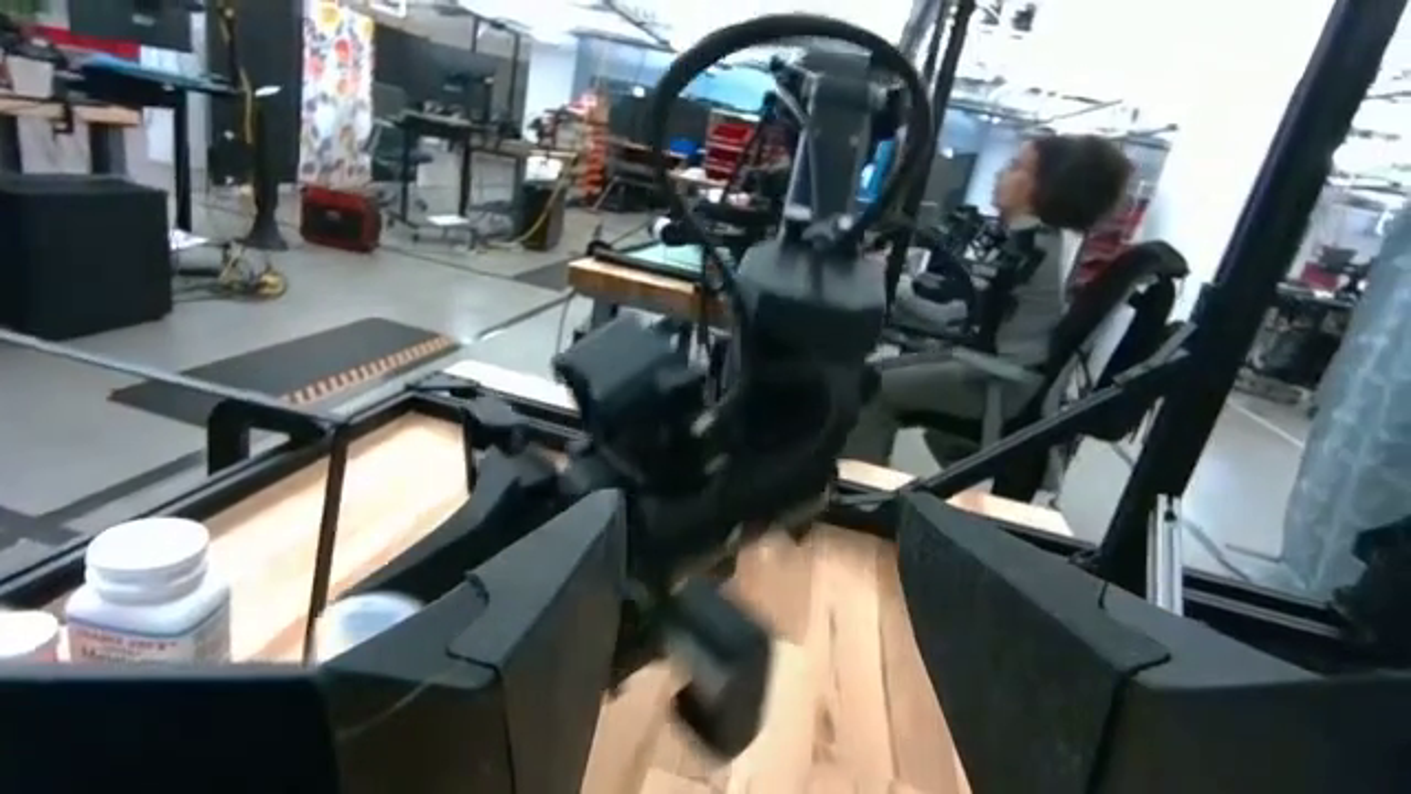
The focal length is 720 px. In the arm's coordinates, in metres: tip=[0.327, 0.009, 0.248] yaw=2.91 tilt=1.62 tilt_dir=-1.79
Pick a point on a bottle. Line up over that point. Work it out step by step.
Bottle: pixel (148, 605)
Where the gripper would land: below the picture
Offset right in the picture ≈ -0.210 m
Offset up in the picture ≈ 0.146 m
Picture right, in the arm's axes = (cos(yaw), sin(yaw)) = (cos(2.91), sin(2.91)) = (-0.973, 0.230)
Picture up, in the arm's axes = (-sin(yaw), cos(yaw)) = (-0.230, -0.973)
Move = offset right × picture right + offset up × picture up = -0.210 × (-0.973, 0.230) + 0.146 × (-0.230, -0.973) = (0.171, -0.190) m
New position = tip + move = (0.327, 0.009) + (0.171, -0.190) = (0.498, -0.181) m
Length of the move = √(0.171² + (-0.190)²) = 0.256 m
Already lined up (within 0.02 m)? 0.256 ≥ 0.02, so no
